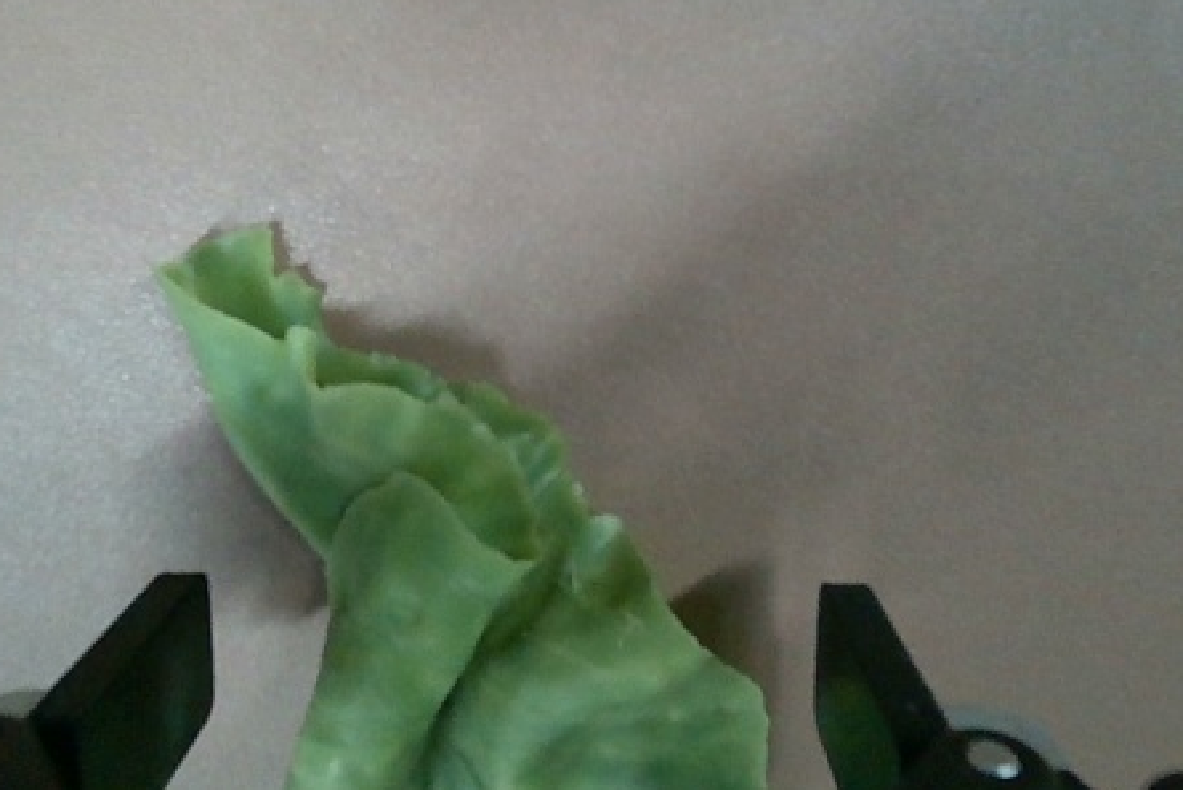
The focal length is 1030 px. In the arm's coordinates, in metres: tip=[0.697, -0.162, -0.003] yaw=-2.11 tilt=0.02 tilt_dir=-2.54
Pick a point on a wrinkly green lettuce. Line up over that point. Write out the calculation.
Wrinkly green lettuce: at (514, 711)
Spot straight below the gripper: (515, 632)
Gap right in the picture ≈ 0.001 m
Gap up in the picture ≈ -0.004 m
Picture right, in the arm's axes = (cos(yaw), sin(yaw)) = (cos(-2.11), sin(-2.11)) = (-0.513, -0.858)
Picture up, in the arm's axes = (-sin(yaw), cos(yaw)) = (0.858, -0.513)
Move = gap right * picture right + gap up * picture up = 0.001 * (-0.513, -0.858) + (-0.004) * (0.858, -0.513) = (-0.004, 0.001) m
Target = tip + move = (0.697, -0.162) + (-0.004, 0.001) = (0.693, -0.161) m
Length of the move = sqrt((-0.004)^2 + 0.001^2) = 0.004 m
Lined up before moving (within 0.02 m)? 0.004 < 0.02, so yes
